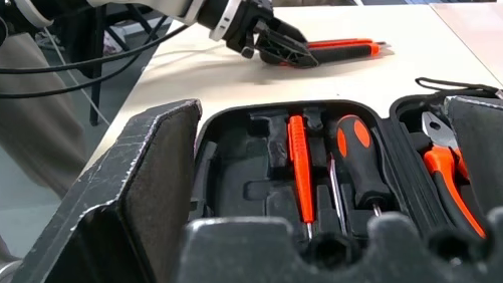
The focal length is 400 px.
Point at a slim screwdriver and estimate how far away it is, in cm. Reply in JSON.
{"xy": [356, 153], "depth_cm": 28.1}
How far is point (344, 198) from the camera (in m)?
0.257
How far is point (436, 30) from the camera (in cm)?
56.2
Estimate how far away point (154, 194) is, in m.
0.067
